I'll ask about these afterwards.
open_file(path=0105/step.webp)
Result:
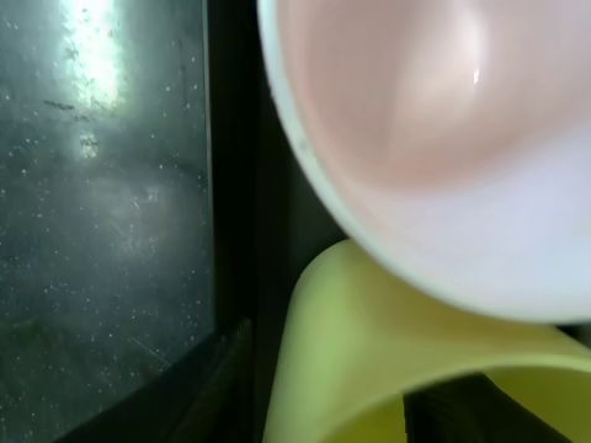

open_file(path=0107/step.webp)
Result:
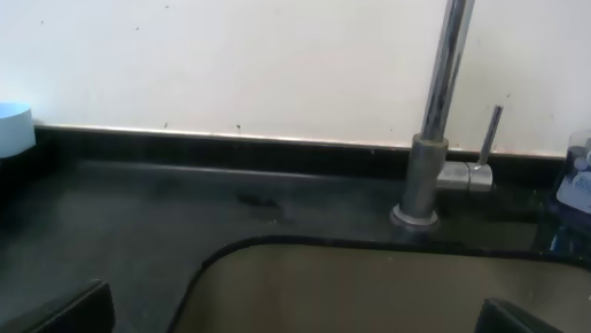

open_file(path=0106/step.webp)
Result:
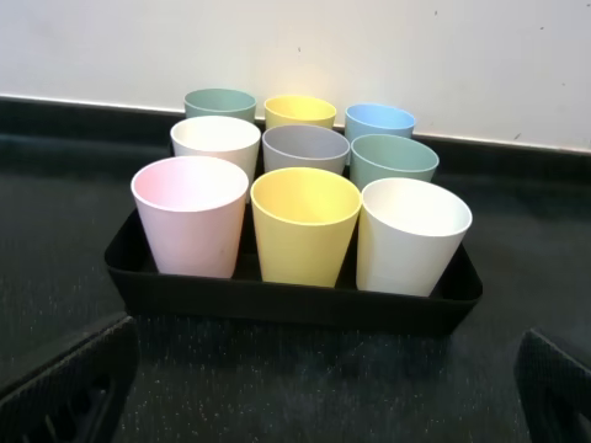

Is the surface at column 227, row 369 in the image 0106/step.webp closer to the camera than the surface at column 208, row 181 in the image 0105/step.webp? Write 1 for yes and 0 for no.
0
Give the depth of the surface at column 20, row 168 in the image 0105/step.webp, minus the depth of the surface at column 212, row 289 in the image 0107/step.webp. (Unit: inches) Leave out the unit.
-9.2
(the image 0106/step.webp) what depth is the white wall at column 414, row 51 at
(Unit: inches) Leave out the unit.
17.1
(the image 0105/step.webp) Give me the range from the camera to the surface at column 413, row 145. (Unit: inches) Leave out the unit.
4.8
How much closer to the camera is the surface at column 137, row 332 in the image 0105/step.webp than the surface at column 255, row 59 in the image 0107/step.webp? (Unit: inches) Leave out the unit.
12.8
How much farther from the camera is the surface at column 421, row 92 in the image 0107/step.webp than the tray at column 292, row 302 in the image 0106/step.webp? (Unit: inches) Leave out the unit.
8.1
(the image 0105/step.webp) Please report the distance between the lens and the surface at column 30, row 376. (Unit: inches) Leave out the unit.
5.8
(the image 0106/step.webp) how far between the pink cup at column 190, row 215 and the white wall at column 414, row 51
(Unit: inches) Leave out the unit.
12.9
